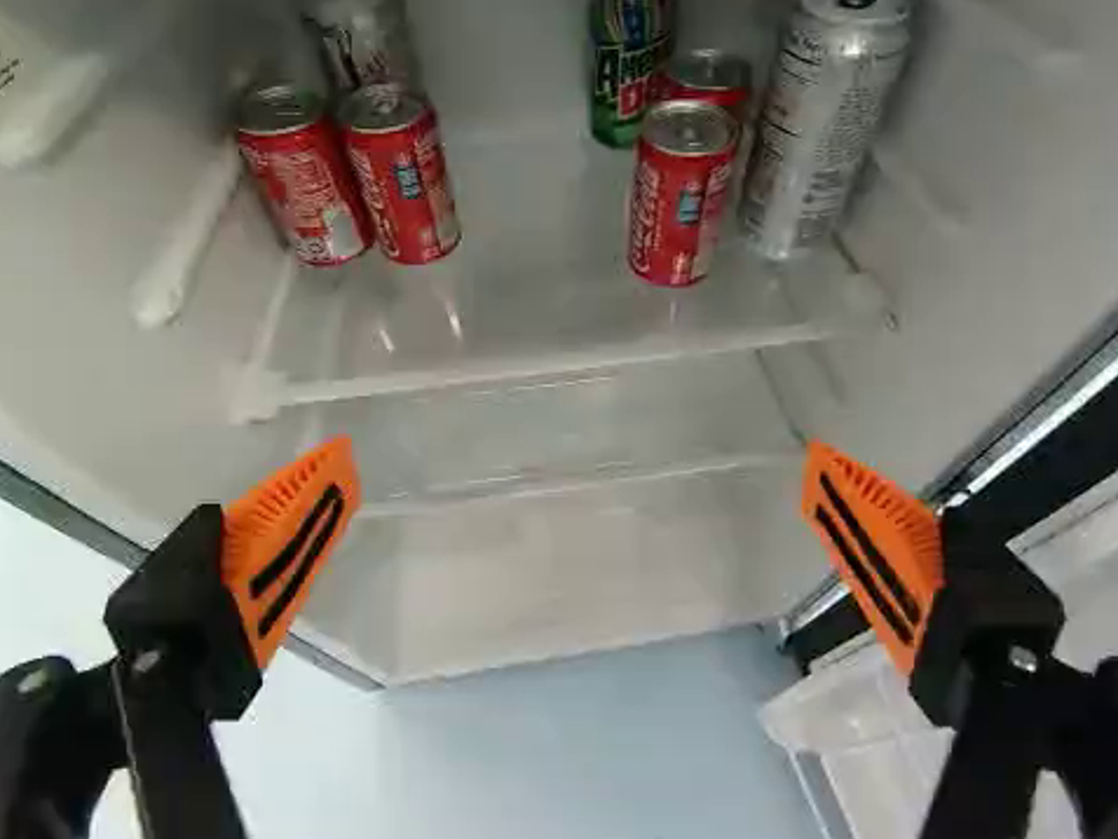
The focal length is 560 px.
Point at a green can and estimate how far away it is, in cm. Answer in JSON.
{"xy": [634, 8], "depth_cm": 38.7}
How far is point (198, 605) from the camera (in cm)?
10.8
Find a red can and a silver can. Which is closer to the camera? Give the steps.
Red can: at (387, 123), depth ≈ 31.5 cm
Silver can: at (847, 41), depth ≈ 27.5 cm
Comparison: 27.5 < 31.5
Answer: silver can
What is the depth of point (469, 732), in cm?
51.8
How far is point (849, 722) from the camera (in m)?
0.377
